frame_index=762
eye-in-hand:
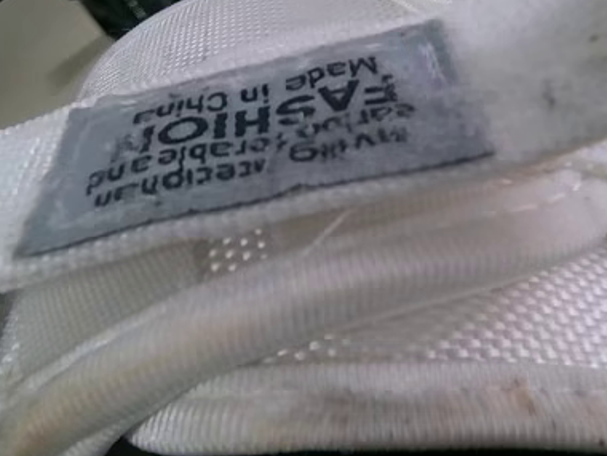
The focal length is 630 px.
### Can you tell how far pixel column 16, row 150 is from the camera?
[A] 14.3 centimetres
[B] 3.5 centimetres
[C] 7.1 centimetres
C

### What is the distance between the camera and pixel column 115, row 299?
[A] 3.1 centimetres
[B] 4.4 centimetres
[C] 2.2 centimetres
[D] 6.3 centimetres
D

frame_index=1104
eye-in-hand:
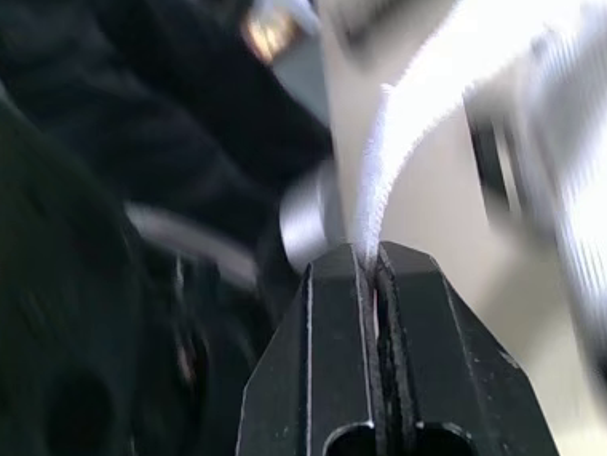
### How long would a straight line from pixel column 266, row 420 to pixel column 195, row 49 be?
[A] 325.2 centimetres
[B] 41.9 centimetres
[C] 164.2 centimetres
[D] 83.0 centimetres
D

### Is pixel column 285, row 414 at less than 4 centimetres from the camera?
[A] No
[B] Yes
A

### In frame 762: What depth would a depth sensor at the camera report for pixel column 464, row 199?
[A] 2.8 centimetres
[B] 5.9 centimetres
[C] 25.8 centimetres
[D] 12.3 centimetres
B

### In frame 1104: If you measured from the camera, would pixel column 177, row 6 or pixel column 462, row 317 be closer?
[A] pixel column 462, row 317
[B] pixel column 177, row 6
A

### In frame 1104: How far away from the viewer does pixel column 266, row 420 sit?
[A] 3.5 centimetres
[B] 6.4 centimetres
B

